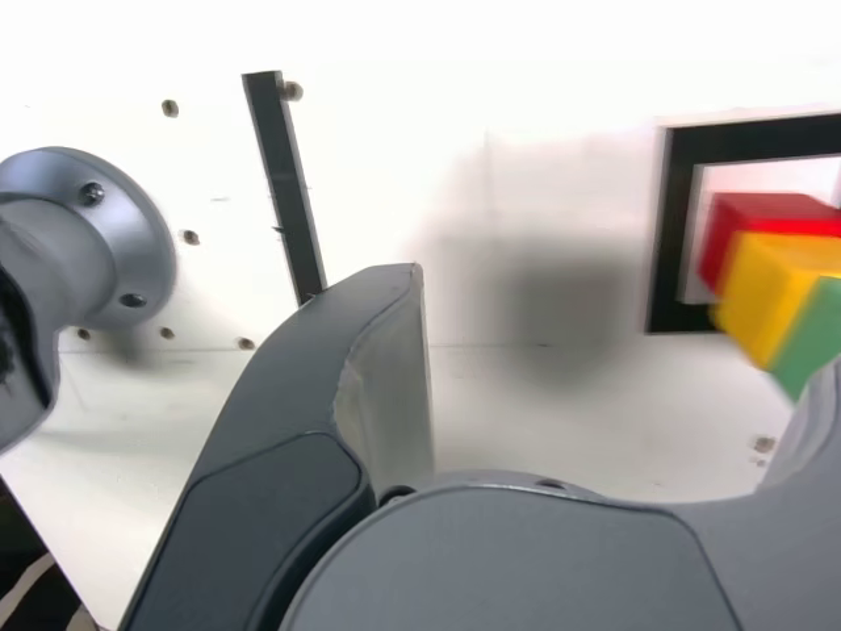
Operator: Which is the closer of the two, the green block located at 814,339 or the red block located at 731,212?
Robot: The green block
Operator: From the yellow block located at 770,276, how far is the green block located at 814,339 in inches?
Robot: ~1.1 in
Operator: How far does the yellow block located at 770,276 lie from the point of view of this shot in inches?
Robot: ~7.2 in
